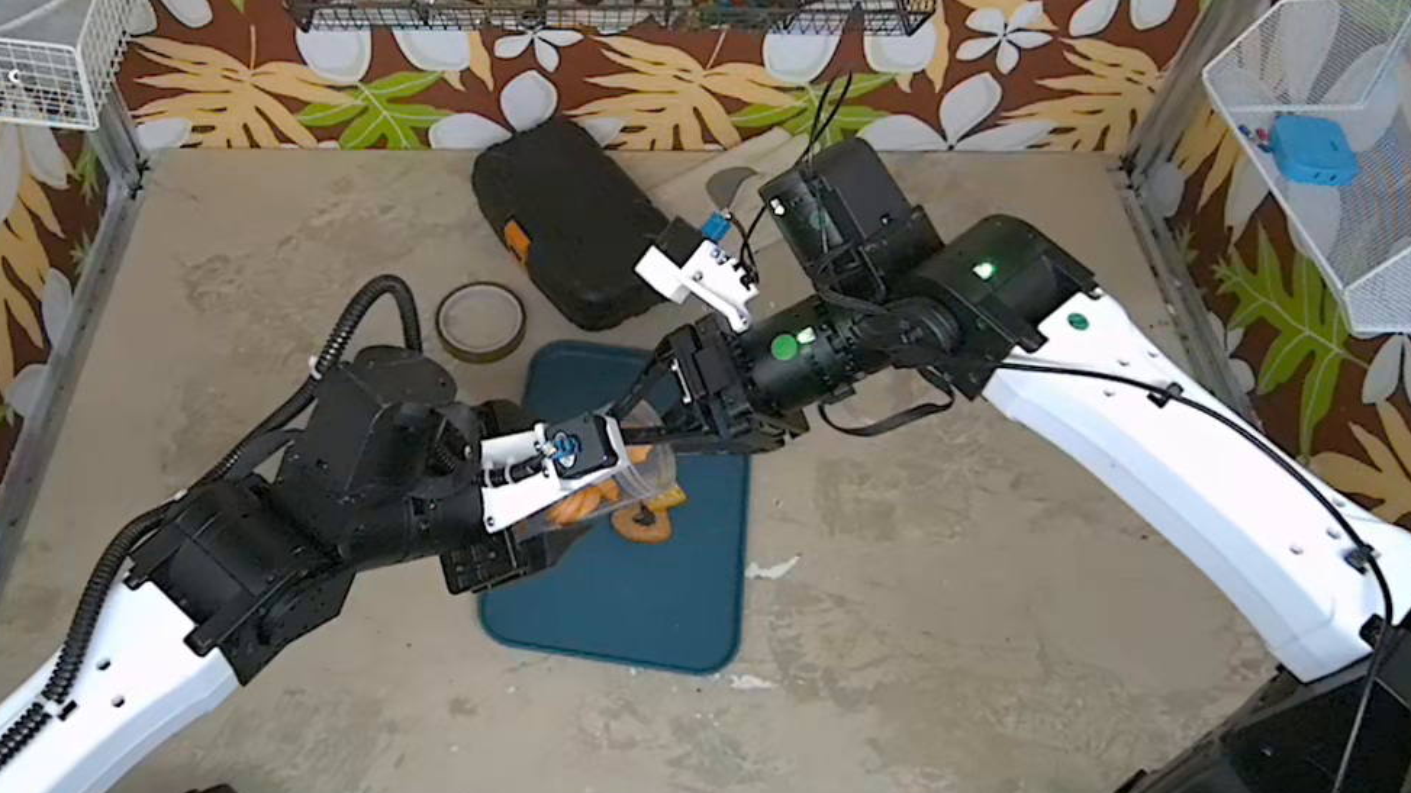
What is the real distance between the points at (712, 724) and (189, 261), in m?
0.708
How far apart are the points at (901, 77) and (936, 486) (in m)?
0.470
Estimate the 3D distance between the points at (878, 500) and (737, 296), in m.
0.405
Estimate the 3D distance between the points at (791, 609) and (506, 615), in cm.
24.1
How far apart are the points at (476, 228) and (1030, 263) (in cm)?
73.3
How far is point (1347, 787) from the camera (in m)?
0.440
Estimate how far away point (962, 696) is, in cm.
85.8
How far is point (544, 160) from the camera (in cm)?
116.4
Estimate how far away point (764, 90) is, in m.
1.195
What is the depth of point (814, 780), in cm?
82.4
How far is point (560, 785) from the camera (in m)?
0.819
